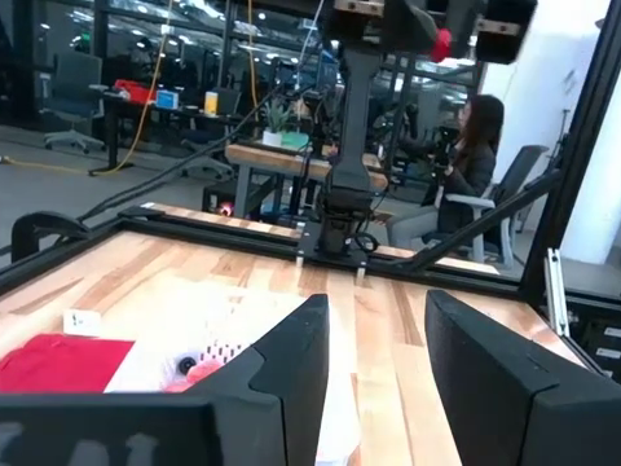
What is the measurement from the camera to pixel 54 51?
15.936 ft

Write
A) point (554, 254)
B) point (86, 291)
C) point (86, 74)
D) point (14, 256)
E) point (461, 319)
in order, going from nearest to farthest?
1. point (461, 319)
2. point (86, 291)
3. point (14, 256)
4. point (554, 254)
5. point (86, 74)

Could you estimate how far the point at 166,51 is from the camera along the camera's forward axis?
4.794 m

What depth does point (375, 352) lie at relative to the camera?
525mm

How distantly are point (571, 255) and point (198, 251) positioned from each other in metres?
4.929

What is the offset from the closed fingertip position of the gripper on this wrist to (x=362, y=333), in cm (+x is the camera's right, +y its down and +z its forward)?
(5.5, 11.7, 46.0)

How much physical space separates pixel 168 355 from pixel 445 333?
34.4 cm

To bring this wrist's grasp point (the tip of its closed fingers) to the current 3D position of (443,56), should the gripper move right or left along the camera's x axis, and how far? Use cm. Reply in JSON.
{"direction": "right", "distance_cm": 10.8}

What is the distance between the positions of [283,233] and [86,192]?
364.3 centimetres

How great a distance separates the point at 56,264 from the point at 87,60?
5.041 meters

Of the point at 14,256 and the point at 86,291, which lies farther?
the point at 14,256

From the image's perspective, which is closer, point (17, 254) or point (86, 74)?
point (17, 254)

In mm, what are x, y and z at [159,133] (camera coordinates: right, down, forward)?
(-1773, -1169, 5074)

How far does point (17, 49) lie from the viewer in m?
4.851

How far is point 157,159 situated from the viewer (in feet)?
16.850

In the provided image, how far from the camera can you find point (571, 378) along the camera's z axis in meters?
0.059

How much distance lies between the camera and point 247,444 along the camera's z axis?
0.044 metres

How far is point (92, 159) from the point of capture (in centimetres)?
497.1

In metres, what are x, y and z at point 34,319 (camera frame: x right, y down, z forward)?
(-0.298, 0.093, 0.467)

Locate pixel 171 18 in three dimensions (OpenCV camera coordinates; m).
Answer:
(-1.524, -2.358, 4.709)

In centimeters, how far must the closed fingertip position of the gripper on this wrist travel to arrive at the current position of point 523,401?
5.3

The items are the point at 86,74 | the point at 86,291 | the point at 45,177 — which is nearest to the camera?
the point at 86,291

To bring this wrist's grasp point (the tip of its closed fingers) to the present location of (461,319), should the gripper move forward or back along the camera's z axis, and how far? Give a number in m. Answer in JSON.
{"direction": "back", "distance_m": 0.024}

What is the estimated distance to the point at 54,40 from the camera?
483.1 cm

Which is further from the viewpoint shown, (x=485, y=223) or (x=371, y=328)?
(x=485, y=223)

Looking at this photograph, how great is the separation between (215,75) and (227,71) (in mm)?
152

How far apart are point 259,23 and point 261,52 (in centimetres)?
30.0
